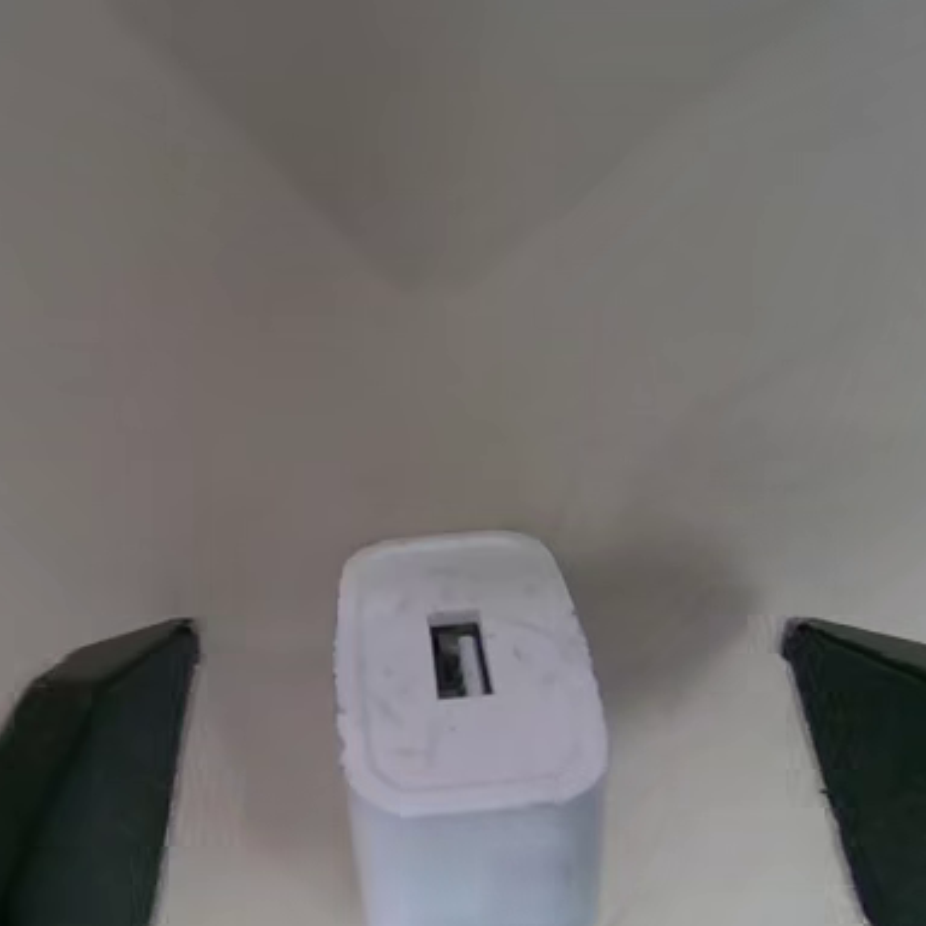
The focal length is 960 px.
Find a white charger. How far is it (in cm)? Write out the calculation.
Position in the image: (469, 792)
Opposite edges: (353, 822), (601, 799)
Apparent size = sqrt((601 - 353)**2 + (822 - 799)**2) = 249 px
Real size ~ 2.1 cm
Depth = focal length * real size / apparent size = 960 * 2.1 / 249 = 8.1 cm
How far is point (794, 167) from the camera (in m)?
0.080
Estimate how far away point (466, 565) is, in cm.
9.3
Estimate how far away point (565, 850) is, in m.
0.084
